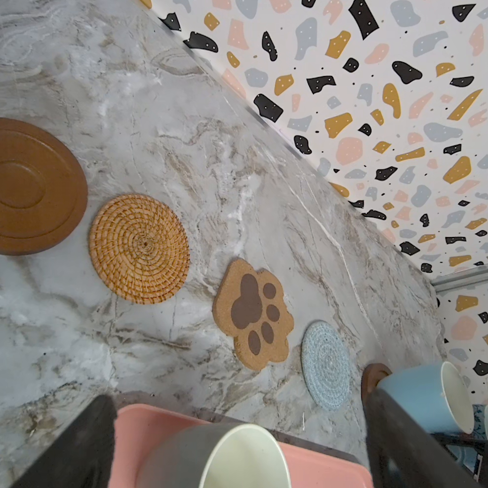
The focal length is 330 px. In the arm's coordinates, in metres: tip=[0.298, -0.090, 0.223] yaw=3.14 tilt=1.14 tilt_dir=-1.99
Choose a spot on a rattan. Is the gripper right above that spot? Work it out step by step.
Rattan: pixel (137, 234)
Spot straight below the gripper: (31, 427)
Offset right in the picture ≈ 0.051 m
Offset up in the picture ≈ 0.155 m
Picture right, in the arm's axes = (cos(yaw), sin(yaw)) = (cos(3.14), sin(3.14)) = (-1.000, 0.002)
Picture up, in the arm's axes = (-sin(yaw), cos(yaw)) = (-0.002, -1.000)
Move = offset right × picture right + offset up × picture up = 0.051 × (-1.000, 0.002) + 0.155 × (-0.002, -1.000) = (-0.051, -0.155) m
Target = tip + move = (0.298, -0.090) + (-0.051, -0.155) = (0.247, -0.245) m
Length of the move = √((-0.051)² + (-0.155)²) = 0.163 m
Lined up (within 0.02 m)? 0.163 ≥ 0.02, so no
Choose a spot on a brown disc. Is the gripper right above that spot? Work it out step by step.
Brown disc: pixel (5, 182)
Spot straight below the gripper: (31, 427)
Offset right in the picture ≈ -0.065 m
Offset up in the picture ≈ 0.158 m
Picture right, in the arm's axes = (cos(yaw), sin(yaw)) = (cos(3.14), sin(3.14)) = (-1.000, 0.002)
Picture up, in the arm's axes = (-sin(yaw), cos(yaw)) = (-0.002, -1.000)
Move = offset right × picture right + offset up × picture up = -0.065 × (-1.000, 0.002) + 0.158 × (-0.002, -1.000) = (0.065, -0.158) m
Target = tip + move = (0.298, -0.090) + (0.065, -0.158) = (0.363, -0.248) m
Length of the move = √(0.065² + (-0.158)²) = 0.171 m
Lined up (within 0.02 m)? 0.171 ≥ 0.02, so no
